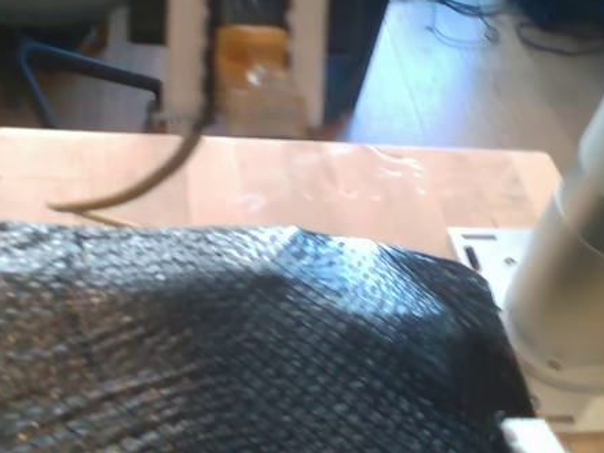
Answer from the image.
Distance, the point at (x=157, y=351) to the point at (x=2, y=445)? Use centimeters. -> 9 centimeters
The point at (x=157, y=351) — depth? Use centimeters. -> 46 centimeters
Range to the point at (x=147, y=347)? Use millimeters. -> 464 millimeters
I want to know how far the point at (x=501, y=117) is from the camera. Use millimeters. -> 2046 millimeters
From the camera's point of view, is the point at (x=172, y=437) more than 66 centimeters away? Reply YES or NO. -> NO
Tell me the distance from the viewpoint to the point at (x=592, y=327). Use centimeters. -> 58 centimeters
